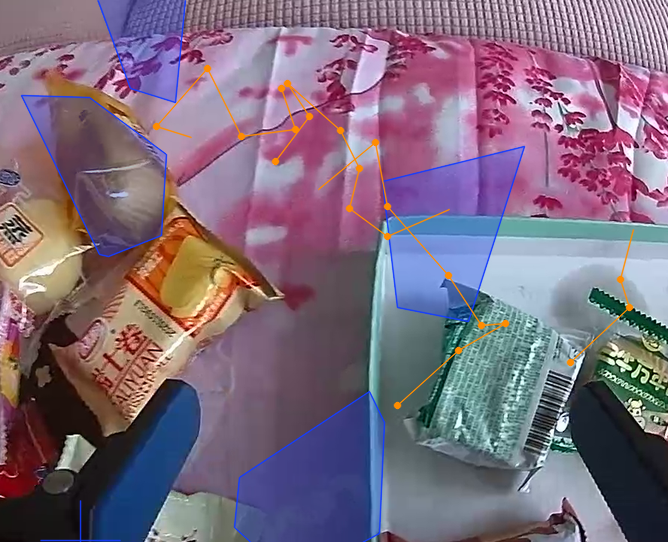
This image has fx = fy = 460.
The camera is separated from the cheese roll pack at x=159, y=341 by 16.3 centimetres.
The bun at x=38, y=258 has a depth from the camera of 17.9 centimetres.
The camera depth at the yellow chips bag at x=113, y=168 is 17.7 centimetres.
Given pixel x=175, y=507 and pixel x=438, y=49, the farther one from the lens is pixel x=438, y=49.
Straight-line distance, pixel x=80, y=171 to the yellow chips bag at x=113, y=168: 2.3 centimetres.
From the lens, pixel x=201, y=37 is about 27.9 centimetres away.
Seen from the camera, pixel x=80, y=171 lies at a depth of 18.4 centimetres.
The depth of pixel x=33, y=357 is 19.4 centimetres.
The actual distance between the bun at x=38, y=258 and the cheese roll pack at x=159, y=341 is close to 7.7 centimetres.
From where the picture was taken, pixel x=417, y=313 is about 19.8 centimetres away.
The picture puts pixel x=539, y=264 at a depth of 20.4 centimetres.
